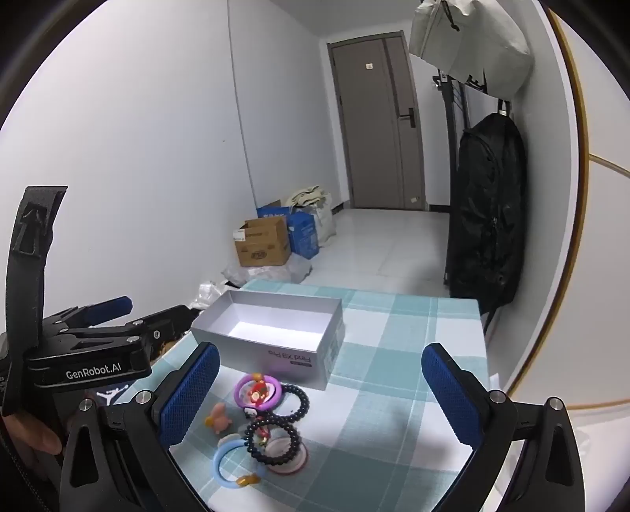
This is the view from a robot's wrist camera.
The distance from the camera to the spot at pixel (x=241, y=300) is 35.4 centimeters.
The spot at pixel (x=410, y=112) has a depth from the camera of 186.8 centimeters.
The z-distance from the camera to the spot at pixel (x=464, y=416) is 5.9 centimeters.
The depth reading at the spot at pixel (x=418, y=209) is 234.3 centimeters.
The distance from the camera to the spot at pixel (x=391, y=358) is 27.3 centimeters.
